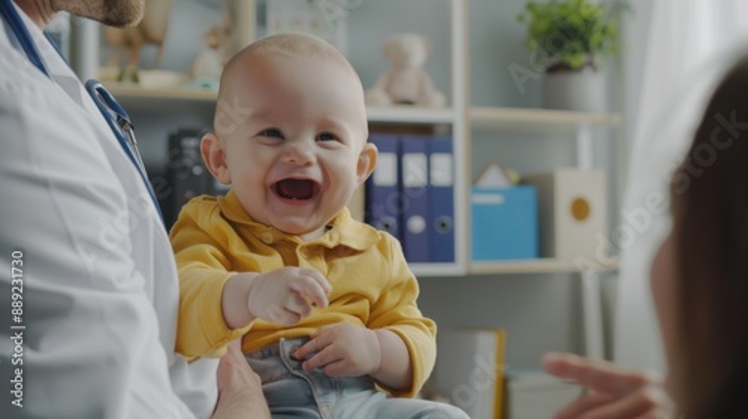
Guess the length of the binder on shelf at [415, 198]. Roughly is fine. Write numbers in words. Thirty-one centimetres.
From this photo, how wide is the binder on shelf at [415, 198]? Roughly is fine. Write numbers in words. Six centimetres.
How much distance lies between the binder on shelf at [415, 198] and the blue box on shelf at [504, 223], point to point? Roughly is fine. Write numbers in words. Thirty-seven centimetres.
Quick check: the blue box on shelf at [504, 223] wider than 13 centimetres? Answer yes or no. Yes.
